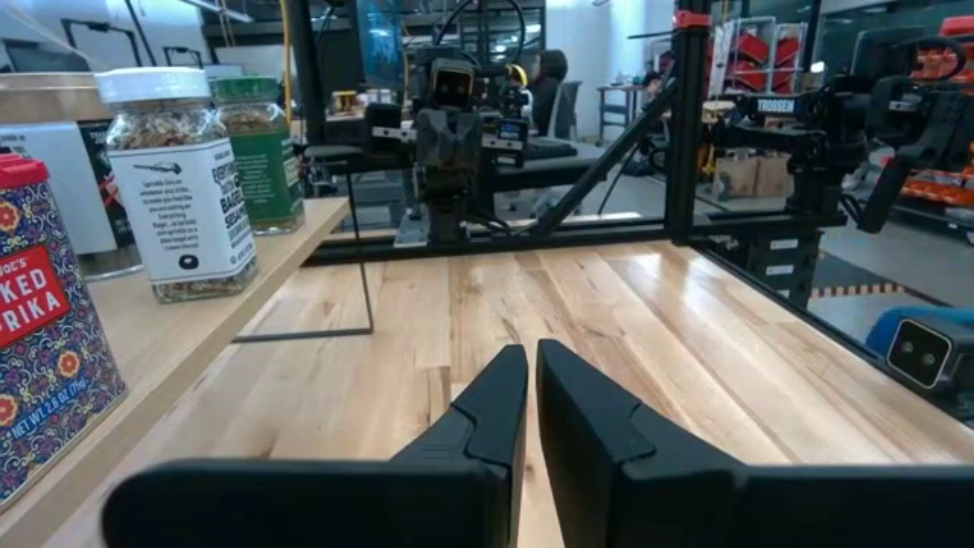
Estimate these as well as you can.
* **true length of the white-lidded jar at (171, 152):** 10.9 cm.
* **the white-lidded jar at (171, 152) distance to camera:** 22.2 cm.
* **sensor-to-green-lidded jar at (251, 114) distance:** 35.2 cm.
